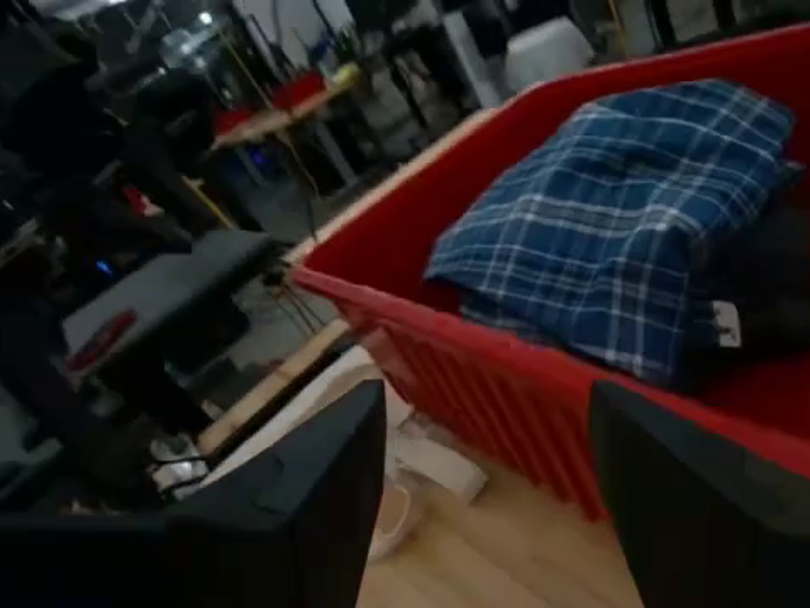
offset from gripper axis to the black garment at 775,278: 10.1 in to the right / 2.9 in down
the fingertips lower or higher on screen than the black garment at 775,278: lower
